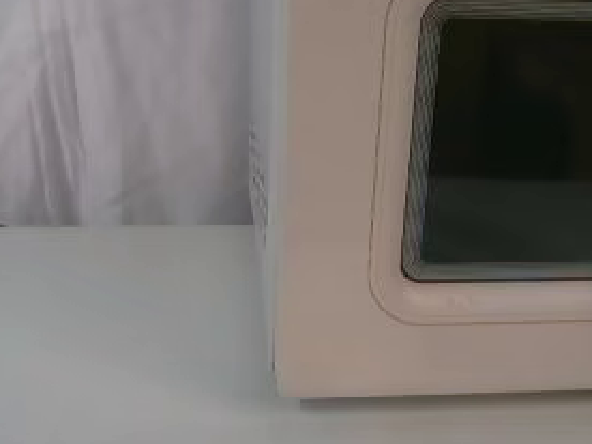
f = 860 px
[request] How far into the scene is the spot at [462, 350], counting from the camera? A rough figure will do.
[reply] 39 cm
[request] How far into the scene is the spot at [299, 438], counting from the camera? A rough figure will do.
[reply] 39 cm
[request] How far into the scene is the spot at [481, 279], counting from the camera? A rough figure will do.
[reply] 39 cm
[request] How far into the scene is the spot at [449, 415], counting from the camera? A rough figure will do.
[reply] 41 cm
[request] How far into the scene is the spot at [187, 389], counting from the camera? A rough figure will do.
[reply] 43 cm
